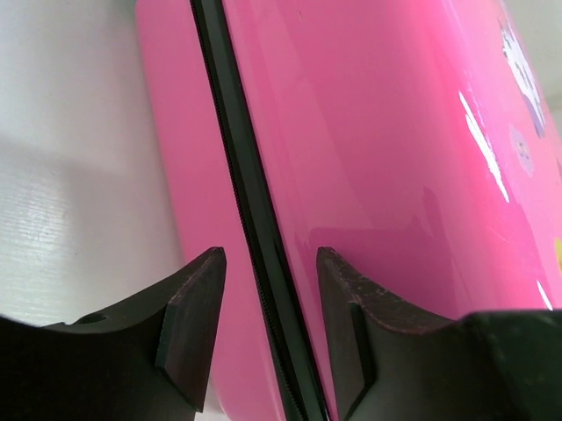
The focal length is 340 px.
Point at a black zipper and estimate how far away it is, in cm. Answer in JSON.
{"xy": [290, 344], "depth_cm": 15.6}
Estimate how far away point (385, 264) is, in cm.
13.4
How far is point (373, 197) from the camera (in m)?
0.136
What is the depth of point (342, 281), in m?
0.100
